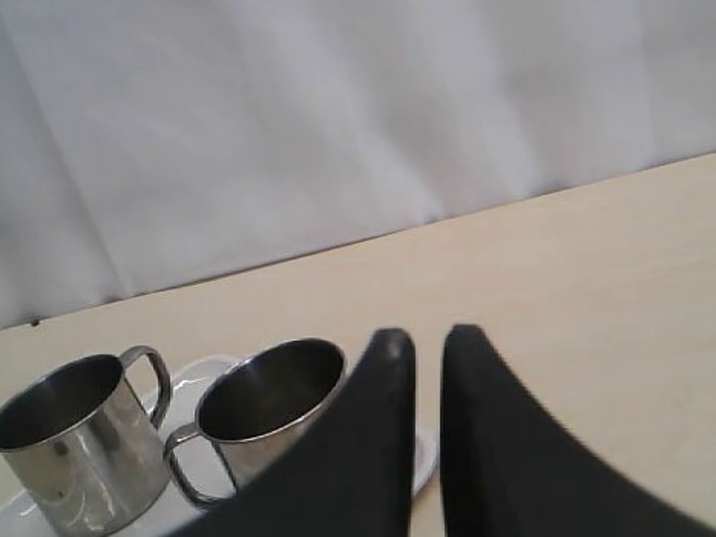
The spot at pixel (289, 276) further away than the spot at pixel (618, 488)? yes
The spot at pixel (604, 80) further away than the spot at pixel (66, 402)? yes
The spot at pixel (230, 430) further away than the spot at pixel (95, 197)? no
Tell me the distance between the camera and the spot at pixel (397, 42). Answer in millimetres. 642mm or so.
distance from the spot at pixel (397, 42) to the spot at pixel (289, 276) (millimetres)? Just about 237mm.
